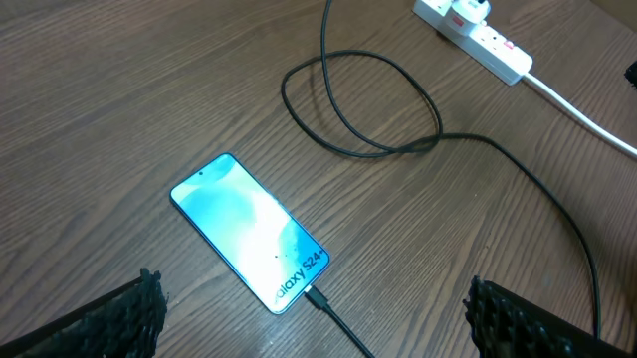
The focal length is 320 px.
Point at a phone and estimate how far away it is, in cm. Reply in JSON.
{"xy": [271, 252], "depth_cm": 30.6}
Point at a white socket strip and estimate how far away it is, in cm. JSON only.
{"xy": [496, 53], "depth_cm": 49.0}
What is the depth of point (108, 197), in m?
0.306
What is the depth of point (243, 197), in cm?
32.3
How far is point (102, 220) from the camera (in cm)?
29.5
